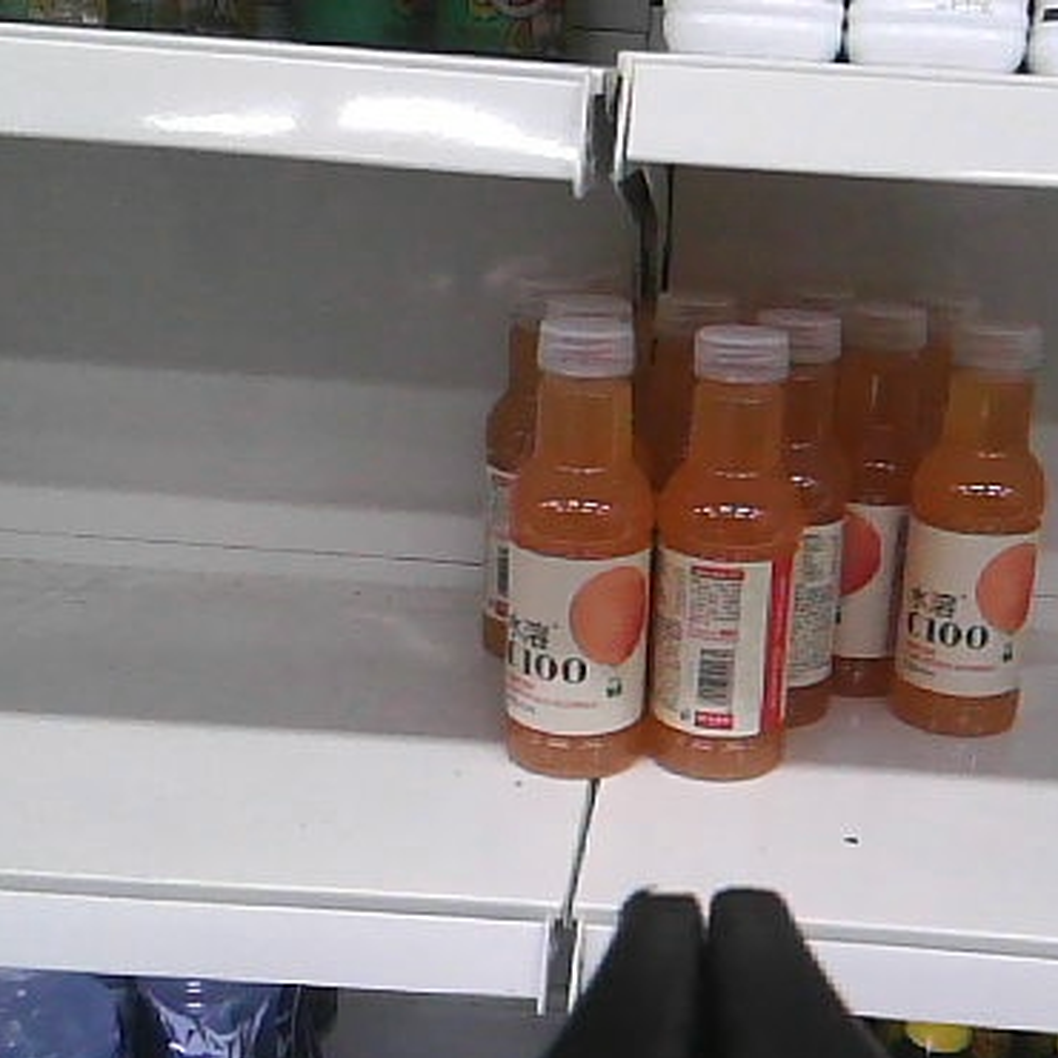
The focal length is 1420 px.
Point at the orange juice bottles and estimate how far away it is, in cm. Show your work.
Pixel: (719, 559)
Edges: (717, 780), (740, 323)
Size in pixels = √((740 − 717)² + (780 − 323)²) = 458 px
Physical size ≈ 19.9 cm
Depth = focal length × physical size ÷ size in pixels = 1420 × 19.9 ÷ 458 = 61.7 cm
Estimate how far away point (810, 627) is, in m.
0.670
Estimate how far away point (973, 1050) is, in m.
0.650
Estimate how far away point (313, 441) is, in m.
0.819
